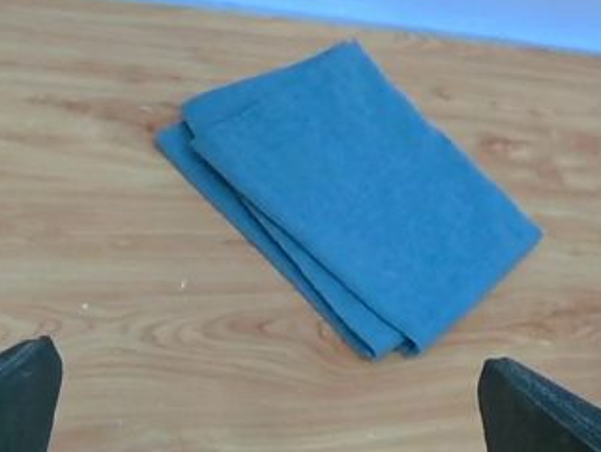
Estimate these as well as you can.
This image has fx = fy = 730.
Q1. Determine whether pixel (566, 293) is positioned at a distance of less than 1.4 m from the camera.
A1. Yes

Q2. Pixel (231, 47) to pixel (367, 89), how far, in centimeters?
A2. 12.4 cm

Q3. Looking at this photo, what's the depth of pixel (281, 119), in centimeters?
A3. 57.1 cm

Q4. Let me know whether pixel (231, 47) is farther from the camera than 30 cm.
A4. Yes

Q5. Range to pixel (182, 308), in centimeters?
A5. 45.9 cm

